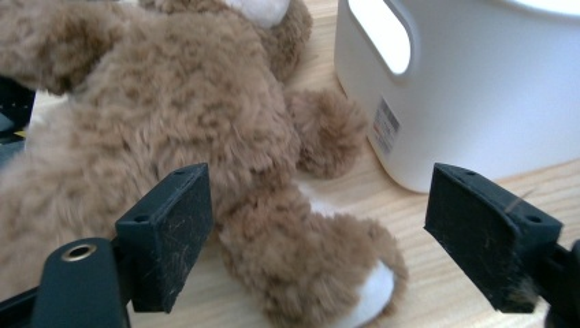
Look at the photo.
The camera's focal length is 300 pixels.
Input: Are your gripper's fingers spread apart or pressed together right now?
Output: My gripper's fingers are spread apart.
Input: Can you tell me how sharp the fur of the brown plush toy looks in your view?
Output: Somewhat soft and blurry
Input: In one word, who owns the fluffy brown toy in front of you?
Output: I can't tell who owns it from the photo.
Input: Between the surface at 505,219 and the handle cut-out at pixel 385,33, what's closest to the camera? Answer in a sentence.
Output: Between the surface at 505,219 and the handle cut-out at pixel 385,33, the one that comes first in depth is the surface at 505,219.
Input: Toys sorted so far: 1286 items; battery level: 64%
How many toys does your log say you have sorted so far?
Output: I have sorted 1286 toys so far.
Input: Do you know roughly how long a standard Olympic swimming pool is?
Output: 50 metres
